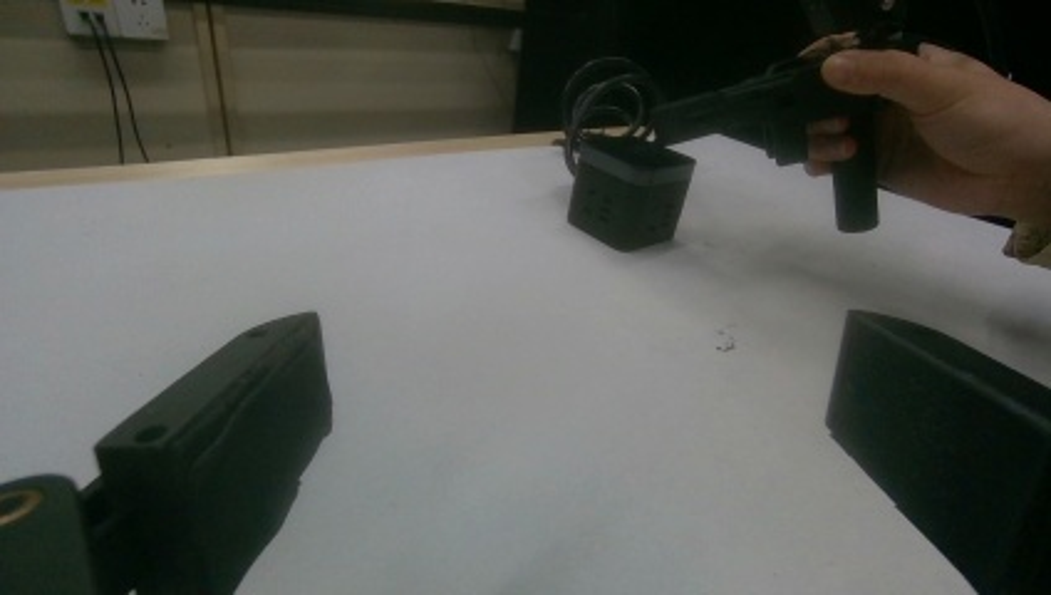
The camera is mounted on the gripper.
Query: How much jaw opening does the black cube power strip @ (633, 174) require (cm)?
Result: 7.1
